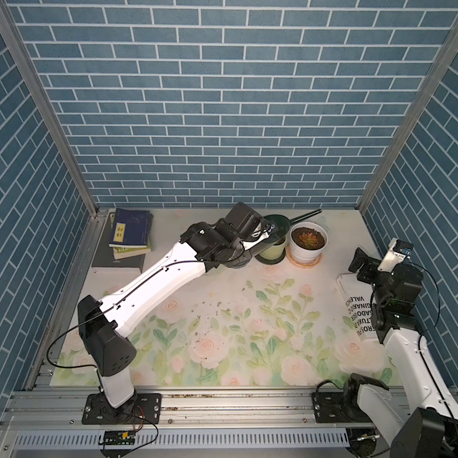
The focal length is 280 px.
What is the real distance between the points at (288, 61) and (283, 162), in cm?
35.8
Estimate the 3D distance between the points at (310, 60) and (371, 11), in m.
0.172
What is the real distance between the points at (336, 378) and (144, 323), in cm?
59.9
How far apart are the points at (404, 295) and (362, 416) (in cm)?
33.5
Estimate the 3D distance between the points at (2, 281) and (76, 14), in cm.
72.3
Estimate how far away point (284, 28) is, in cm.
75.3
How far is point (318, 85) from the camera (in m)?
0.870
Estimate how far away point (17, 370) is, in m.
0.799
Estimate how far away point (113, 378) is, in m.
0.544
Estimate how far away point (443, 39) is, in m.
0.781
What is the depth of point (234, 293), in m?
0.978
